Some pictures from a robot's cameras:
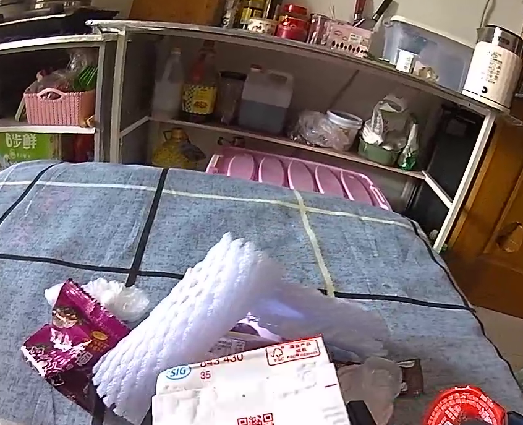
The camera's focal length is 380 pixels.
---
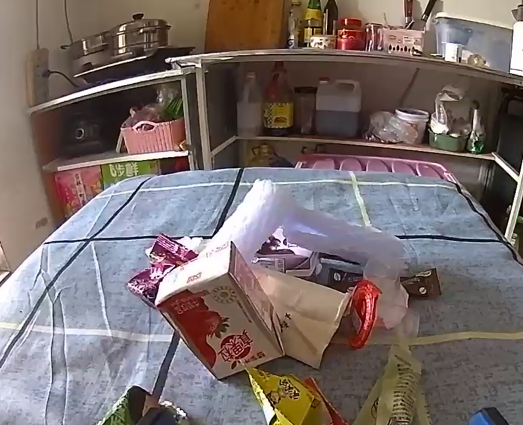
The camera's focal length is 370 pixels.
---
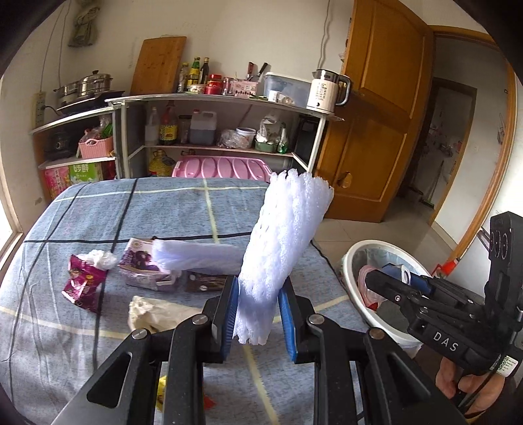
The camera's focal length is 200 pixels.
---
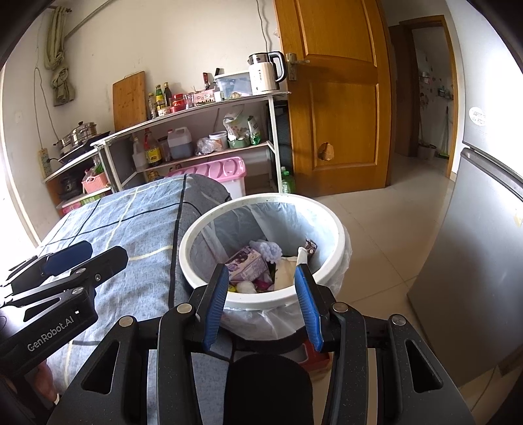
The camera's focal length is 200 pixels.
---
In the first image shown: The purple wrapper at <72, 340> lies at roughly 18.1cm from the camera.
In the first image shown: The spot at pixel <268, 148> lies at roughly 130.1cm from the camera.
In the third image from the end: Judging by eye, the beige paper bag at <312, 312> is 23.3cm from the camera.
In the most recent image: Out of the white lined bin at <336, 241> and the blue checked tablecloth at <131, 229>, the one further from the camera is the blue checked tablecloth.
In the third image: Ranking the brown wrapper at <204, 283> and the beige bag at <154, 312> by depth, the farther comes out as the brown wrapper.
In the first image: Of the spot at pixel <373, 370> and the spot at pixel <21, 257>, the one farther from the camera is the spot at pixel <21, 257>.
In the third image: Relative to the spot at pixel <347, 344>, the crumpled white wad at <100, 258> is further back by 13.4cm.
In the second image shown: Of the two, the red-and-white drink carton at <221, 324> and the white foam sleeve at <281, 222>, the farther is the white foam sleeve.
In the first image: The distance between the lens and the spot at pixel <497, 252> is 119.7cm.
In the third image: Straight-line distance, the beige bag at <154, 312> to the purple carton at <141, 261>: 7.5cm.
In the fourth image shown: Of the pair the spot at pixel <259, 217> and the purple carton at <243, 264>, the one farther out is the spot at pixel <259, 217>.
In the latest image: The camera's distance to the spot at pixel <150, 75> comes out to 102.4cm.
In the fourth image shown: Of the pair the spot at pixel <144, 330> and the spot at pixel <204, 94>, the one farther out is the spot at pixel <204, 94>.
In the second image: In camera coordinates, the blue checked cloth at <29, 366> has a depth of 23.7cm.
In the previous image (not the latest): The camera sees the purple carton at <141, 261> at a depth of 20.2cm.
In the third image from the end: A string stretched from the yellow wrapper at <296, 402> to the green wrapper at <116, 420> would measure 9.3cm.
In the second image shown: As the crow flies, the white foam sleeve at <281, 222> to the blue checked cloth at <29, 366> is 23.2cm.
